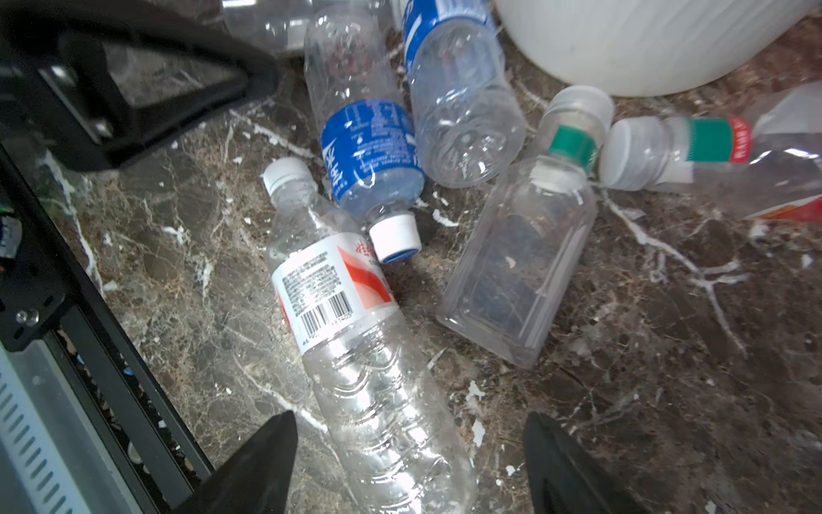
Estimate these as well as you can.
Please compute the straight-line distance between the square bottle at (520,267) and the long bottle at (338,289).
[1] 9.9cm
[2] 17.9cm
1
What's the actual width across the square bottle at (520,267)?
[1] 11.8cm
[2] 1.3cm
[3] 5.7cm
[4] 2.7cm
3
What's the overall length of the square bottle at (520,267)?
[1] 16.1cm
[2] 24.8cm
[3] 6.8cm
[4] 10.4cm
1
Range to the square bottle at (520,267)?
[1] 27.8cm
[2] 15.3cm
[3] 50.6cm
2
